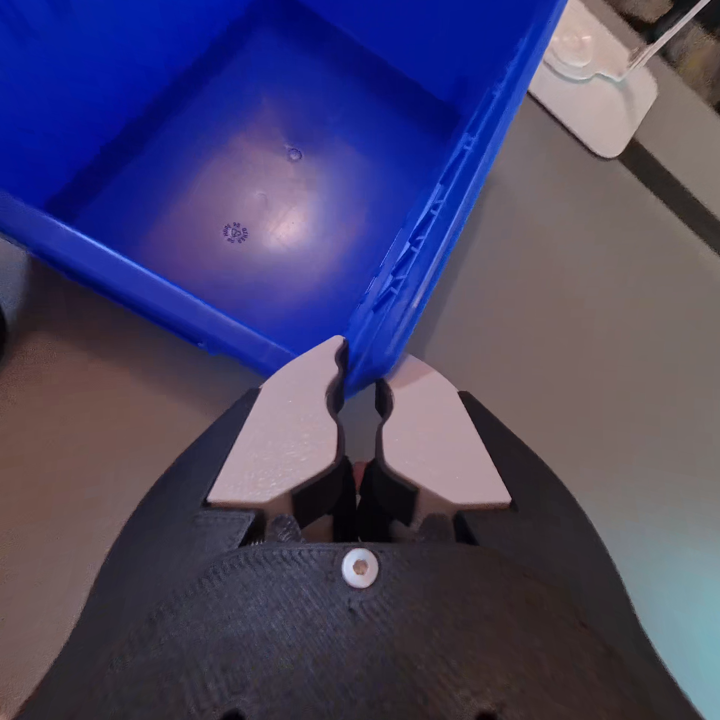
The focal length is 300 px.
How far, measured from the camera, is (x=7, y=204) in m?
0.116

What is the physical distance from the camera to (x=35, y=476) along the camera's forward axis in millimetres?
148

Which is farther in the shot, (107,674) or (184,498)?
(184,498)

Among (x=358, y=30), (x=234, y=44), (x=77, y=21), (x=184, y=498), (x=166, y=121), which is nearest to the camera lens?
(x=184, y=498)

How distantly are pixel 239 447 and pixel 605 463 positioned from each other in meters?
0.272

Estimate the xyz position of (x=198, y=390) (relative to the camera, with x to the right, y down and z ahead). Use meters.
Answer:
(-0.093, 0.018, 0.174)

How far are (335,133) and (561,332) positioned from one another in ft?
0.770

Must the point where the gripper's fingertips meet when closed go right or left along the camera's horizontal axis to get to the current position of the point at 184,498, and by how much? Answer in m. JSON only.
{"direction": "left", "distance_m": 0.036}

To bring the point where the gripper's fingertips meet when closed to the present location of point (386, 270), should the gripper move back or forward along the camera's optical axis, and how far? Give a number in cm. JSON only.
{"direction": "forward", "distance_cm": 3.3}

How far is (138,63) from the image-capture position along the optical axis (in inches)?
6.92

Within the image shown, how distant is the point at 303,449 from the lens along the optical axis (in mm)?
75

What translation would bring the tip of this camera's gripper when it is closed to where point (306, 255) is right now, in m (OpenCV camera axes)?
(-0.034, -0.062, 0.057)

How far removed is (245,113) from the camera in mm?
211

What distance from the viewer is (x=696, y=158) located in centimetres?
33.8

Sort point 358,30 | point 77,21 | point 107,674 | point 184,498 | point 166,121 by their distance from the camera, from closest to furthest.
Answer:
point 107,674
point 184,498
point 77,21
point 166,121
point 358,30

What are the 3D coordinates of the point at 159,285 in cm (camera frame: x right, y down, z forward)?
(-8.3, -3.1, 12.4)

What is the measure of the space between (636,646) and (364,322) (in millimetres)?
127

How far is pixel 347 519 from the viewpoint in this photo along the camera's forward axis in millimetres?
177

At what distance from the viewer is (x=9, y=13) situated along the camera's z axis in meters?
0.123

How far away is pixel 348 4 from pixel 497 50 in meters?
0.119

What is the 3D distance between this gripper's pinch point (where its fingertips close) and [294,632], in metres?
0.112

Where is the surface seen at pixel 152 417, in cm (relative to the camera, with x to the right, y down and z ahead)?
(-11.4, 3.2, 16.6)

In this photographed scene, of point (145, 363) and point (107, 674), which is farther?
point (145, 363)

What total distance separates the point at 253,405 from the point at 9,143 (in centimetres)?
18.4

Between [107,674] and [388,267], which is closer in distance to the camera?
[107,674]

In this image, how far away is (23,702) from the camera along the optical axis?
13.2 centimetres

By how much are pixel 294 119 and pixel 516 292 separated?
21.2 centimetres
